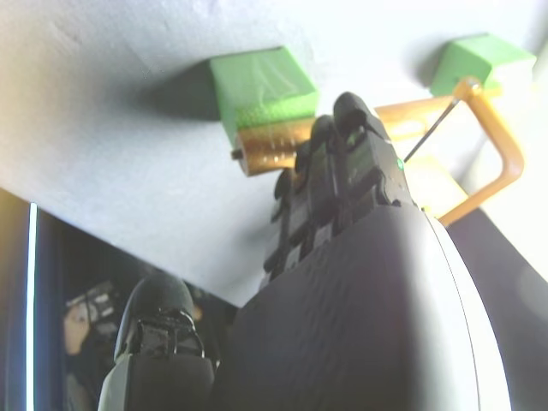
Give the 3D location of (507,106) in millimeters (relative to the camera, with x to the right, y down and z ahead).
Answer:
(206, -108, 268)

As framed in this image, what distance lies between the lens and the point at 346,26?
0.226 metres

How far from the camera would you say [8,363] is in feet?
1.129

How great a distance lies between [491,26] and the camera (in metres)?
0.283

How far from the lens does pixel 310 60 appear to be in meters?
0.237

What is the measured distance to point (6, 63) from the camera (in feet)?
0.519

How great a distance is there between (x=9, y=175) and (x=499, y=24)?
1.542 ft

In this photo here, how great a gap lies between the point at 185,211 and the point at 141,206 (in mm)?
47

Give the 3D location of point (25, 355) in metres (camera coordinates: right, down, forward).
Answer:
(-0.360, 0.184, 0.367)

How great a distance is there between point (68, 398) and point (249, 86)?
51.3 centimetres

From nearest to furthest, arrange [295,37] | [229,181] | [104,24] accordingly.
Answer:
[104,24] < [295,37] < [229,181]

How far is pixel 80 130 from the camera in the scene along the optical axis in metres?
0.207

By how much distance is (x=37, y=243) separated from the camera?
0.473m

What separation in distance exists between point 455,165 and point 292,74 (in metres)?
0.442

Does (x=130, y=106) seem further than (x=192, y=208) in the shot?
No

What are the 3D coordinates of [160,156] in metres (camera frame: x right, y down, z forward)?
(-0.119, -0.056, 0.253)

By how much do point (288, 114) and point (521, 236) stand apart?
0.549 meters

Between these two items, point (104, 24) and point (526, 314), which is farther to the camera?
point (526, 314)

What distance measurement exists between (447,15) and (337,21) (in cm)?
11.6

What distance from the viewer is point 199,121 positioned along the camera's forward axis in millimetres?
242

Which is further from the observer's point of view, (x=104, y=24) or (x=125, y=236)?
(x=125, y=236)

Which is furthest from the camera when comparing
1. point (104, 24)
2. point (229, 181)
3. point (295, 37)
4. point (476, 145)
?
point (476, 145)

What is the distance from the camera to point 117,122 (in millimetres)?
214
